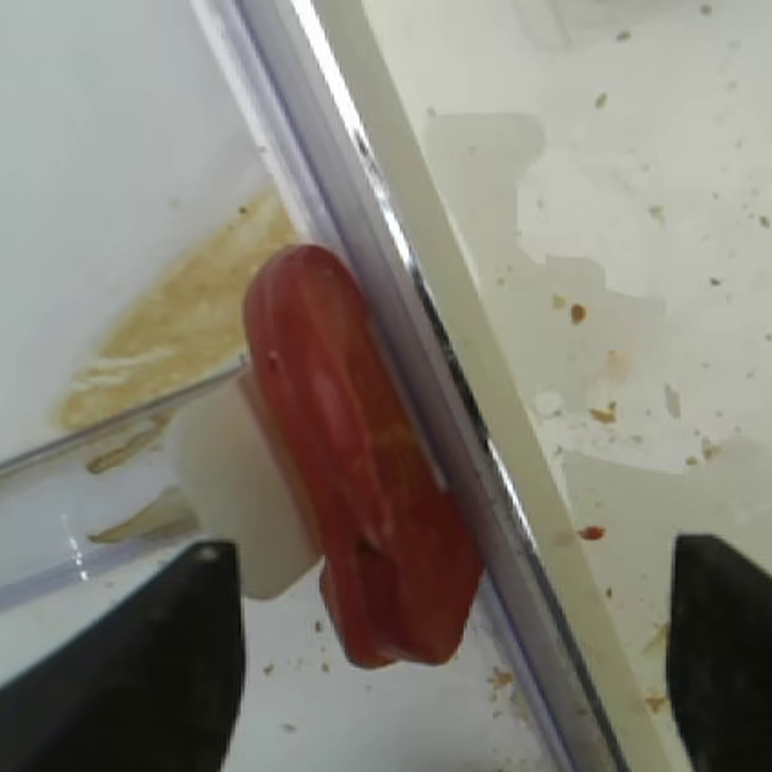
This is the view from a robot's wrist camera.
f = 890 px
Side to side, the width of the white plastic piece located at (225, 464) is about 0.017 m.
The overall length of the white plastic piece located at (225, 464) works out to 0.038 m.
